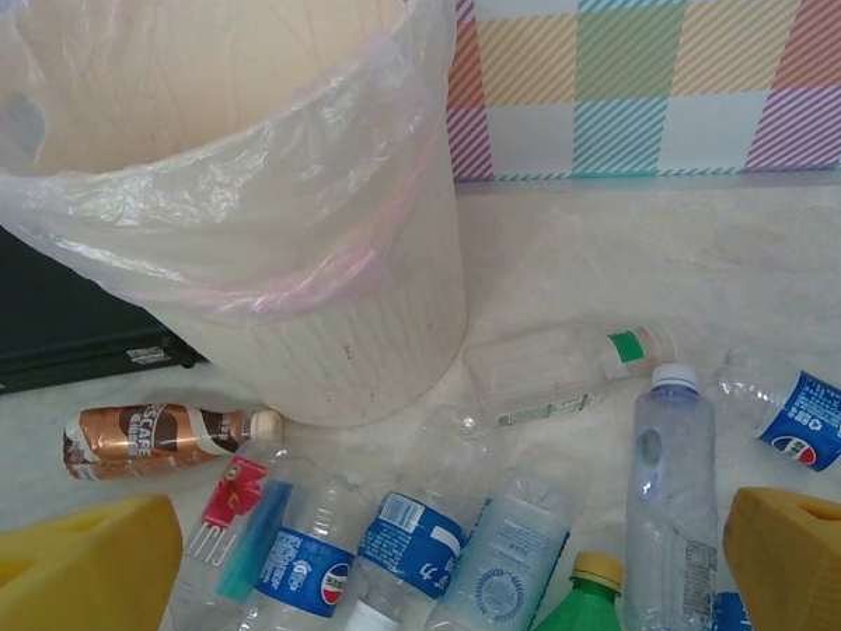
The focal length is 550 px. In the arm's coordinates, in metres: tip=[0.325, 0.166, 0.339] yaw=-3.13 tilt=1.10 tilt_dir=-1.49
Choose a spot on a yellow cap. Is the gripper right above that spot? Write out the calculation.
Yellow cap: at (596, 568)
Where the gripper would land: below the picture
Offset right in the picture ~ 0.050 m
Offset up in the picture ~ 0.049 m
Picture right, in the arm's axes = (cos(yaw), sin(yaw)) = (cos(-3.13), sin(-3.13)) = (-1.000, -0.012)
Picture up, in the arm's axes = (-sin(yaw), cos(yaw)) = (0.012, -1.000)
Move = offset right * picture right + offset up * picture up = 0.050 * (-1.000, -0.012) + 0.049 * (0.012, -1.000) = (-0.049, -0.050) m
Goal = tip + move = (0.325, 0.166) + (-0.049, -0.050) = (0.276, 0.116) m
Length of the move = sqrt((-0.049)**2 + (-0.050)**2) = 0.070 m
Lined up (within 0.02 m)? 0.070 >= 0.02, so no
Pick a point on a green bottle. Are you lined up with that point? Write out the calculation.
Green bottle: at (583, 621)
Where the gripper would land: below the picture
Offset right in the picture ~ 0.038 m
Offset up in the picture ~ 0.021 m
Picture right, in the arm's axes = (cos(yaw), sin(yaw)) = (cos(-3.13), sin(-3.13)) = (-1.000, -0.012)
Picture up, in the arm's axes = (-sin(yaw), cos(yaw)) = (0.012, -1.000)
Move = offset right * picture right + offset up * picture up = 0.038 * (-1.000, -0.012) + 0.021 * (0.012, -1.000) = (-0.038, -0.021) m
Goal = tip + move = (0.325, 0.166) + (-0.038, -0.021) = (0.287, 0.145) m
Length of the move = sqrt((-0.038)**2 + (-0.021)**2) = 0.043 m
Lined up (within 0.02 m)? 0.043 >= 0.02, so no
